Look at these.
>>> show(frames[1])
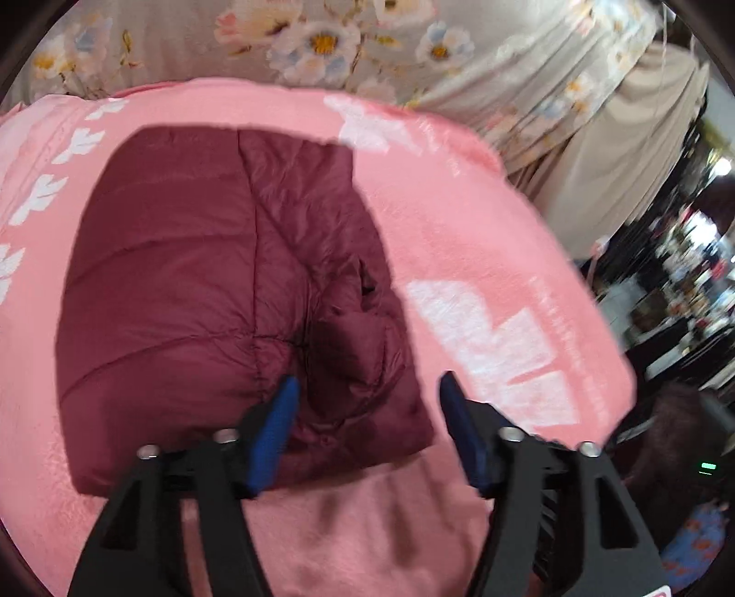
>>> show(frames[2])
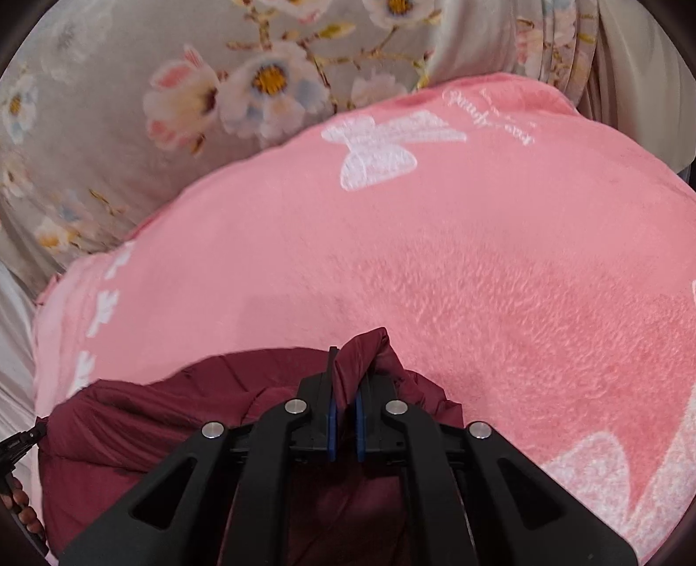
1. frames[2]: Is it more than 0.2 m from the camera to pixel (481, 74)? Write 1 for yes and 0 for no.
1
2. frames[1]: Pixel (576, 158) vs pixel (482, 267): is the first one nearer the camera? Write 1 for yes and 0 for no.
0
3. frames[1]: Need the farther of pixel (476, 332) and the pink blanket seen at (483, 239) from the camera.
The pink blanket seen at (483, 239) sits farther back.
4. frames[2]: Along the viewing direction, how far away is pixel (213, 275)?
I'd say 0.299 m.
